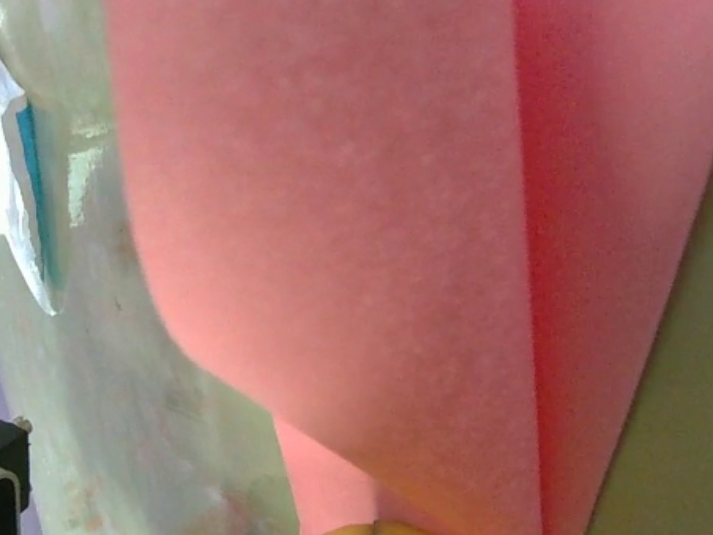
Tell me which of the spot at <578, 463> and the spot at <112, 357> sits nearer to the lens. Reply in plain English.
The spot at <578, 463> is closest.
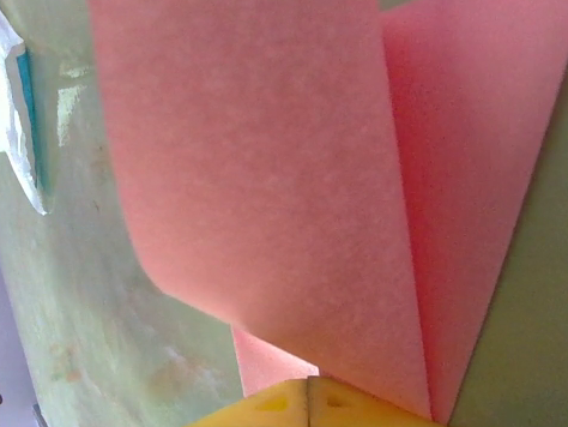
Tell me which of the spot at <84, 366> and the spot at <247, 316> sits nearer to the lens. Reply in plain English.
The spot at <247, 316> is closest.
